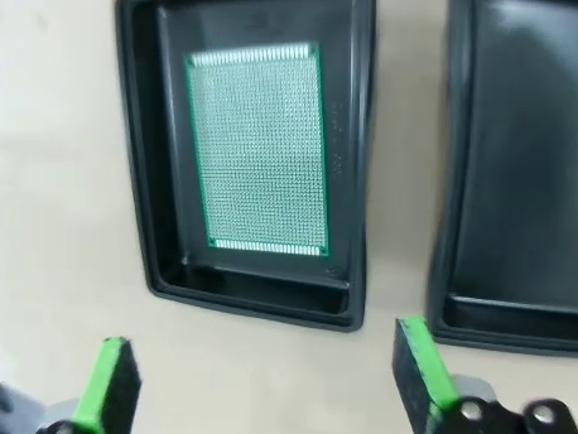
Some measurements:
pixel 255,366 vs pixel 27,307 farther: pixel 27,307
pixel 534,250 range from camera (centimetres): 22.6
pixel 68,64 vs pixel 489,425 nearer: pixel 489,425
which farther pixel 449,391 vs pixel 184,105: pixel 184,105
